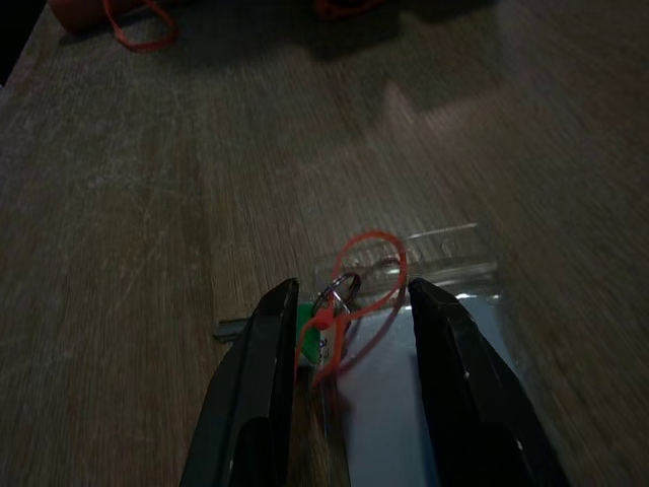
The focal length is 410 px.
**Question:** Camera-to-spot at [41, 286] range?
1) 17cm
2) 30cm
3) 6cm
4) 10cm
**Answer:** 1)

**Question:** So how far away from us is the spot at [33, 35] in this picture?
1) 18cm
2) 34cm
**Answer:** 2)

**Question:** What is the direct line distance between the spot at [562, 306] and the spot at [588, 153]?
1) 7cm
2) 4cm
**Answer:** 1)

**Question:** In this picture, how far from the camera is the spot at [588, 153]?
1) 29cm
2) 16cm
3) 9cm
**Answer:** 2)

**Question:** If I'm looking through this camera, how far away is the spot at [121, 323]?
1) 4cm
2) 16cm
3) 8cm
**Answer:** 2)

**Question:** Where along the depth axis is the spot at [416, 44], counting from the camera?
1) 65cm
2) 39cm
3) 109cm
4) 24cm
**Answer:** 4)

